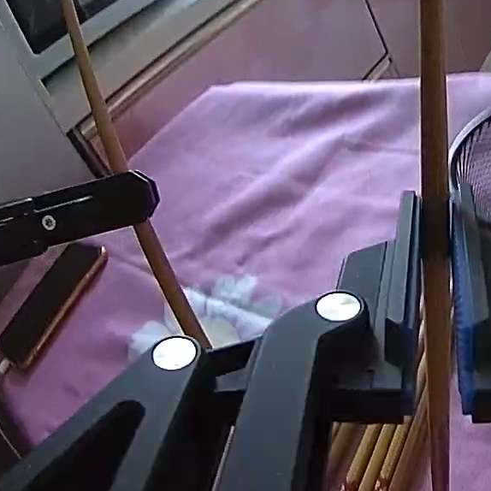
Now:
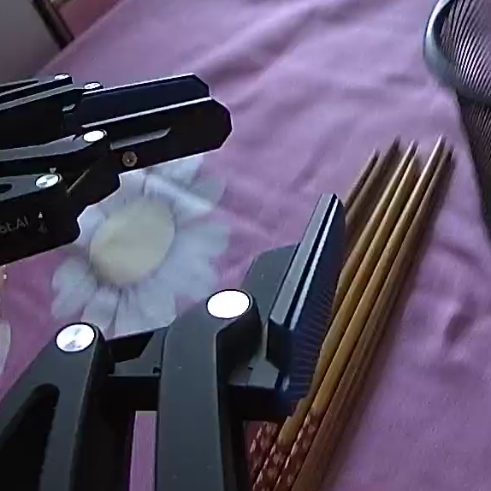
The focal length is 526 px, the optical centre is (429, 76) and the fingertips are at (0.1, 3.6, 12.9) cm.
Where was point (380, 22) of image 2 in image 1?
[400, 147]
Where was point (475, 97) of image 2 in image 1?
[482, 223]
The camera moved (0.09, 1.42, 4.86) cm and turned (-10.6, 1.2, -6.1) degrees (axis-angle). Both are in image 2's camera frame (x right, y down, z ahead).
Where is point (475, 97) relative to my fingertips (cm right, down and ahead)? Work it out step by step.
In image 1: (482, 223)
Lens distortion: too large to triangulate
Depth by eye: about 14.2 cm
Right of the camera = (x - centre x) * depth / focal length = (475 - 429) * 14.2 / 526 = 1.2 cm
Down from the camera = (y - centre y) * depth / focal length = (97 - 76) * 14.2 / 526 = 0.6 cm
From the fingertips = (right, down, depth) - fingertips = (1.2, 0.6, 14.2) - (0.1, 3.6, 12.9) = (1.1, -3.0, 1.3) cm
If I closed now, would that point be between the fingertips? no
